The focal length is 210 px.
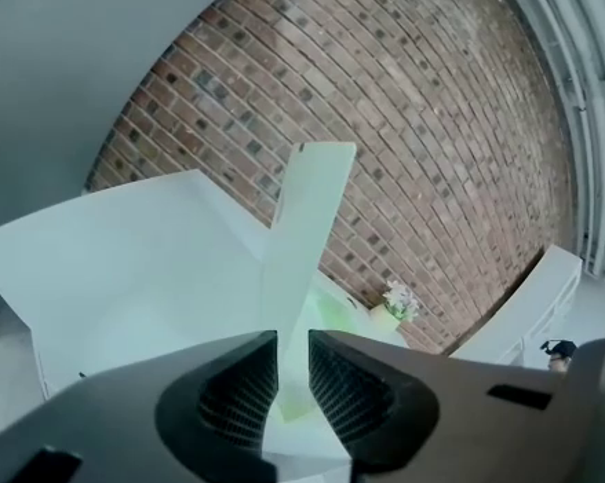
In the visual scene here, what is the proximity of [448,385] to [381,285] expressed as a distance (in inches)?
36.67

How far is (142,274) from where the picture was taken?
216 millimetres

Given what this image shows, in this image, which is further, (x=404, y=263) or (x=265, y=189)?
(x=404, y=263)

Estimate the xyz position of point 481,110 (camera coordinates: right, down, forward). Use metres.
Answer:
(0.774, -0.549, 0.632)

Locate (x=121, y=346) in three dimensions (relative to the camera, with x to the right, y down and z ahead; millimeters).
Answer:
(-163, 98, 144)

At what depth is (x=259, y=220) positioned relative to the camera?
720 millimetres

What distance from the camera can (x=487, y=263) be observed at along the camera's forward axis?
97.3cm

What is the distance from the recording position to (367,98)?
23.32 inches

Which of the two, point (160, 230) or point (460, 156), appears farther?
point (460, 156)

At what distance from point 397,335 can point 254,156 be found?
3.416 feet

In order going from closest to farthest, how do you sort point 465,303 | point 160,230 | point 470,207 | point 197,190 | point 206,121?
point 160,230, point 197,190, point 206,121, point 470,207, point 465,303

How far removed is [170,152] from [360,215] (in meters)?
0.707

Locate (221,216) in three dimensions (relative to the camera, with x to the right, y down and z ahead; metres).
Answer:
(-0.207, -0.062, 0.506)

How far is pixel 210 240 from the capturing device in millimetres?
393

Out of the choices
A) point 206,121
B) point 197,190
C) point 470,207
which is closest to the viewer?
point 197,190

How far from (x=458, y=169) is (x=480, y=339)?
115.2 cm

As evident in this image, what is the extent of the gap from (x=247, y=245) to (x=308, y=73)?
56.6 centimetres

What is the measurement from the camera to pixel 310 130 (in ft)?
2.033

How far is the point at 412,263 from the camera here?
0.883 m

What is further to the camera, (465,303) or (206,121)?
(465,303)

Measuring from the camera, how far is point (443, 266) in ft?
3.022

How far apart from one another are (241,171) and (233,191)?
76 millimetres

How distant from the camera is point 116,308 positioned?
162 millimetres
